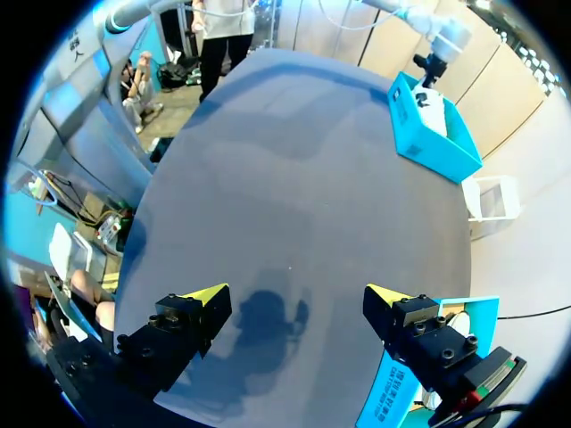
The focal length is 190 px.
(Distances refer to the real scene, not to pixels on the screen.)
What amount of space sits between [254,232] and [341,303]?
0.734ft

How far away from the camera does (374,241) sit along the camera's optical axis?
0.389 meters

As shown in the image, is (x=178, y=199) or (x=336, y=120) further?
(x=336, y=120)

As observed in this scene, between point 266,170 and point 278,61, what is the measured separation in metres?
0.612

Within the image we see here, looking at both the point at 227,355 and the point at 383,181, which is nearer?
the point at 227,355

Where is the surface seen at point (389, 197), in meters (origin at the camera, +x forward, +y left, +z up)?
(0.431, -0.229, 0.055)

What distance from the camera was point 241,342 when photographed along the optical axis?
0.292 m

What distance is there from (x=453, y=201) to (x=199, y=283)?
0.754 metres

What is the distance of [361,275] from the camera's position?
36.1 centimetres

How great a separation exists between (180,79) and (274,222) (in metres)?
2.538

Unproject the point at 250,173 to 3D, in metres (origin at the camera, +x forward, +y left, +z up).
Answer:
(0.406, 0.108, 0.104)

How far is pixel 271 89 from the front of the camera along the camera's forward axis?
52.2 cm

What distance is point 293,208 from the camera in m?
0.391

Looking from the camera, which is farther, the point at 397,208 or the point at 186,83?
the point at 186,83

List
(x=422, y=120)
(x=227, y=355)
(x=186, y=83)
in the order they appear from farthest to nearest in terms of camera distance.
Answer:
(x=186, y=83) → (x=422, y=120) → (x=227, y=355)

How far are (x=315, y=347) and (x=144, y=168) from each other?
2.867 ft

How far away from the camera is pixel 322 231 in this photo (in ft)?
1.255

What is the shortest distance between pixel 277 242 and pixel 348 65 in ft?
2.975

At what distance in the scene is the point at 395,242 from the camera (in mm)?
395

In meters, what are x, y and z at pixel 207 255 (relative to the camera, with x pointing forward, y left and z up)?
(0.339, 0.181, -0.072)

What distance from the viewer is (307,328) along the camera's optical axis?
1.038 feet

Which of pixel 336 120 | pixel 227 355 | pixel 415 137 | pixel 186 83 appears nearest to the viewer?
pixel 227 355

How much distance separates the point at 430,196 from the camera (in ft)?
1.493
